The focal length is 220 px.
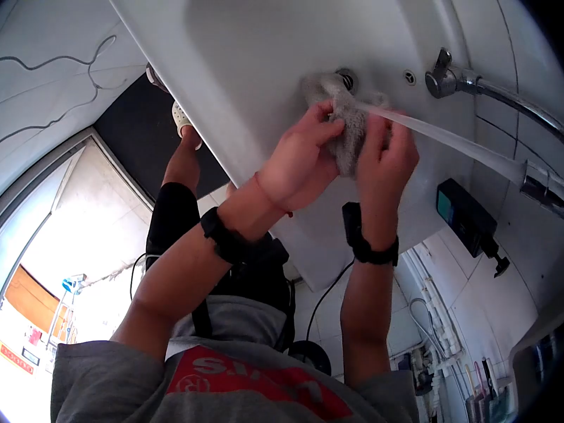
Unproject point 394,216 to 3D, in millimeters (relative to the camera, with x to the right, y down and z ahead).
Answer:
(147, 7, 253)

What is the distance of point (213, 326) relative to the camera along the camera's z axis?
0.345 meters

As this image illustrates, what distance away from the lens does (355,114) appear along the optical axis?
218 millimetres

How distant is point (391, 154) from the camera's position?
0.208m

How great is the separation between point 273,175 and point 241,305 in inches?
12.31

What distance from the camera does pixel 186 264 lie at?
0.228 meters

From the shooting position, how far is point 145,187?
117.3 centimetres

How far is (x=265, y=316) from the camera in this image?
16.61 inches

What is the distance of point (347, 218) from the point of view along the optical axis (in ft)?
1.041

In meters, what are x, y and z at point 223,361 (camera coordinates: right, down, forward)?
(-0.066, 0.181, 0.208)

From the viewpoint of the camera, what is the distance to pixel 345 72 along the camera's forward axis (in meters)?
0.357

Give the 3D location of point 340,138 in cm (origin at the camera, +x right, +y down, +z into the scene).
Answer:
(6.7, -8.1, 22.7)

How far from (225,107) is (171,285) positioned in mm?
233

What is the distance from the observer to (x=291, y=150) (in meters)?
0.202

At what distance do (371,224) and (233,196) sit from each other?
170 mm
